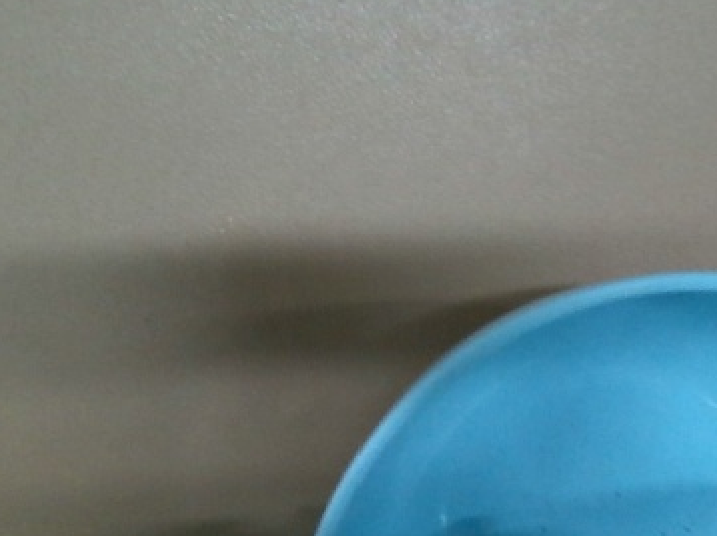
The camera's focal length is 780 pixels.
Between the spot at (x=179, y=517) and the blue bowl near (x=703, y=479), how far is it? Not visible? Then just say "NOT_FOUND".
12.3 centimetres
